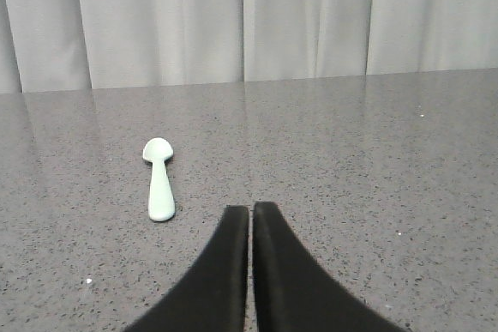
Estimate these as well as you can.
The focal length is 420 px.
Is the arm lined up on the spoon at (159, 180), give or take 2 inches? Write 1 for yes and 0 for no. -> 0
